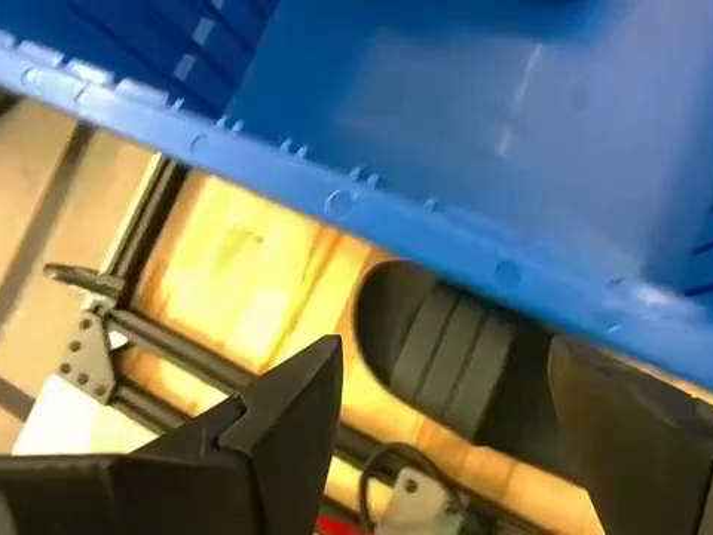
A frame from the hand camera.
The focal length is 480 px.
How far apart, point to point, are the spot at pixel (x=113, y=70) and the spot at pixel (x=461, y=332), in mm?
276 millimetres
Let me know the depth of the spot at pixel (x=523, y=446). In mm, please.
309 millimetres
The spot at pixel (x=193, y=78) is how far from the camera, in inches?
15.4 inches
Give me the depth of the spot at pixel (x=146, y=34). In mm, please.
342 millimetres
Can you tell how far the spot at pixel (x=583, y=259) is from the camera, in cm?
33.4 centimetres
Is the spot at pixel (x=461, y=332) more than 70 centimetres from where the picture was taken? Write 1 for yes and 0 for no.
0
